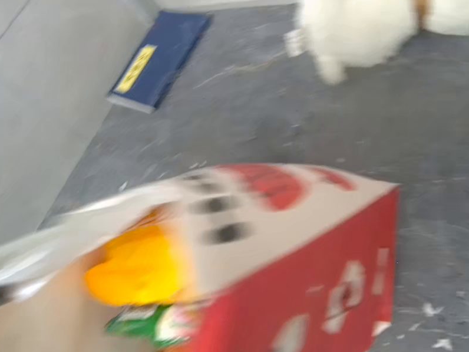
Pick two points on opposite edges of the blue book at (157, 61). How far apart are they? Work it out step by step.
Physical size ≈ 19.0 cm
Edge pixels: (129, 107), (188, 13)
Size in the image = √((188 - 129)² + (107 - 13)²) = 111 px
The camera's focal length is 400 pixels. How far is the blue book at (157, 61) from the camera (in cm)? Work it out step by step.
Depth = focal length · physical size / size in the image = 400 · 19.0 / 111 = 68.5 cm
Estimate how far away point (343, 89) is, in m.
0.467
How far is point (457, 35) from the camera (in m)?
0.411
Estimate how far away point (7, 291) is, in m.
0.171
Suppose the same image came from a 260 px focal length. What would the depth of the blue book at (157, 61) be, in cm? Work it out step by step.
Depth = focal length · physical size / size in the image = 260 · 19.0 / 111 = 44.5 cm
